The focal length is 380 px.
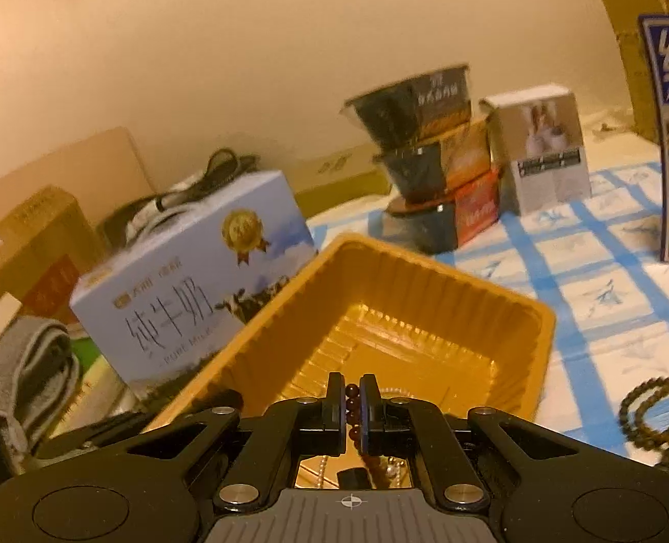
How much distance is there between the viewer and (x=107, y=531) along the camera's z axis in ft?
0.130

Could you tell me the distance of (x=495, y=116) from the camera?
503 mm

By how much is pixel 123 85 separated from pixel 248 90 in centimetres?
54.4

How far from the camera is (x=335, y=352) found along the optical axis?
0.348 m

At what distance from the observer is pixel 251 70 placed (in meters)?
1.120

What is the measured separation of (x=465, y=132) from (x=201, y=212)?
0.367 metres

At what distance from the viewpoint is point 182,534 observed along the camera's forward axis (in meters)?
0.043

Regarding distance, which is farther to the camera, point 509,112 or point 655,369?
point 509,112

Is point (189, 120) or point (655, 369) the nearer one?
point (655, 369)

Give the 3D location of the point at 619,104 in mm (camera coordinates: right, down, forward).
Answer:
(896, -551, 883)

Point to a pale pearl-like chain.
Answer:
[321,470]

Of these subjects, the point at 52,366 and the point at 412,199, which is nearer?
the point at 52,366

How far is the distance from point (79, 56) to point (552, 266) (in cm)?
174.5

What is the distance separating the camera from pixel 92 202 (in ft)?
3.635

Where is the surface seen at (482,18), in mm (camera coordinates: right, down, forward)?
(427, -761, 893)

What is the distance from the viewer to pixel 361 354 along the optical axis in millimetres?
346

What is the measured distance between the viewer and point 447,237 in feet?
1.765

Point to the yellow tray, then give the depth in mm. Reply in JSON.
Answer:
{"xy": [454, 296], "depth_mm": 330}

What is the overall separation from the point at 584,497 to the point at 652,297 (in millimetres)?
378

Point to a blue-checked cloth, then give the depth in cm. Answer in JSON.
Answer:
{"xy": [608, 306], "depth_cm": 31.7}
